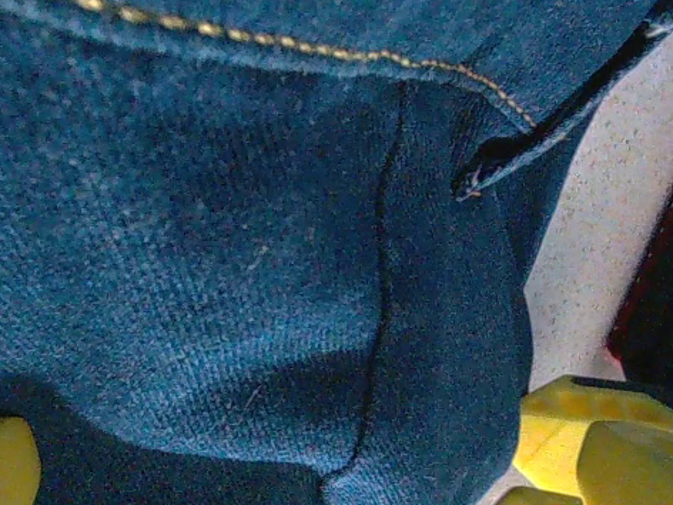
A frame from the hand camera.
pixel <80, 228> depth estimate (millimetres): 74
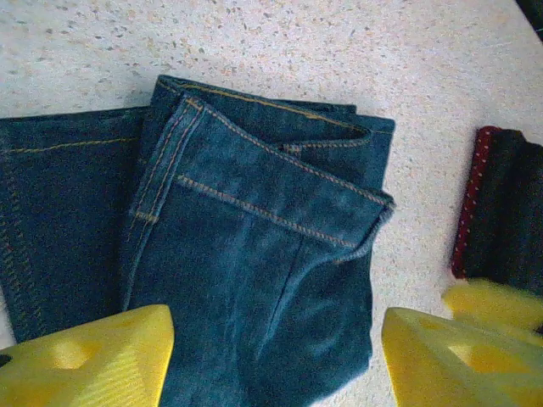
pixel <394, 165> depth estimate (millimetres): 322
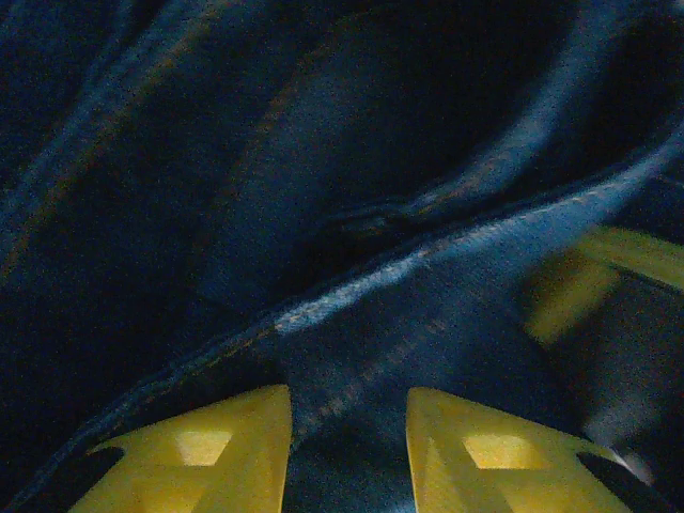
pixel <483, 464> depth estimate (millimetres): 71
